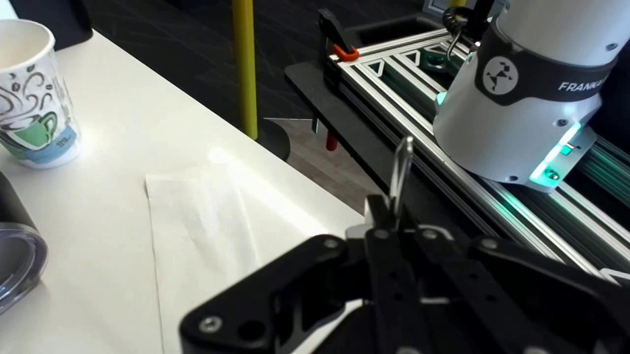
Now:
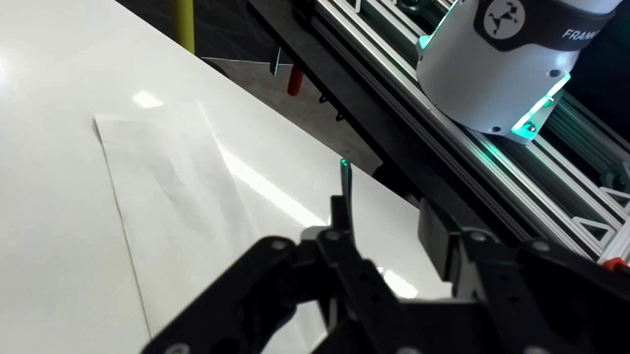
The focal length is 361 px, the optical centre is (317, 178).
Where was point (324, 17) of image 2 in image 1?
[349, 83]
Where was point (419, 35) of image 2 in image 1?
[439, 92]
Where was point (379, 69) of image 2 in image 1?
[396, 125]
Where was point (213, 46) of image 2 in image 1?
[275, 108]
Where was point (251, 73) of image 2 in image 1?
[308, 130]
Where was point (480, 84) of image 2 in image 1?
[488, 136]
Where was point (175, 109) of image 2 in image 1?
[208, 169]
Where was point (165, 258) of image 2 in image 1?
[184, 293]
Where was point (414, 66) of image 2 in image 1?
[431, 121]
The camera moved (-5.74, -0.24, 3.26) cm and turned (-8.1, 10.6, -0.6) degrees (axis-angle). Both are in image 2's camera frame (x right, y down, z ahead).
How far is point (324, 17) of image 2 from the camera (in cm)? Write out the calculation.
Match in image 1: (349, 83)
Lens distortion: small
Without the rotation = (349, 83) rotated by (8.1, -10.6, 0.6) degrees = (283, 26)
Parallax in x = 283 - 324 = -41 px
Pixels from centre = 283 - 317 = -34 px
Depth = (focal length * move right - pixels from centre * move ahead) / parallax = (361 * (-5.74) - (-34) * 3.26) / (-41) = (-2072.14 - (-110.84)) / (-41) = -1961.3 / (-41) = 47.8 cm
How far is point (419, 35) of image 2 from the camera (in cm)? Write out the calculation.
Match in image 1: (439, 92)
Lens distortion: small
Without the rotation = (439, 92) rotated by (8.1, -10.6, 0.6) degrees = (373, 42)
Parallax in x = 373 - 419 = -46 px
Pixels from centre = 373 - 317 = 56 px
Depth = (focal length * move right - pixels from centre * move ahead) / parallax = (361 * (-5.74) - 56 * 3.26) / (-46) = (-2072.14 - 182.56) / (-46) = -2254.7 / (-46) = 49.0 cm
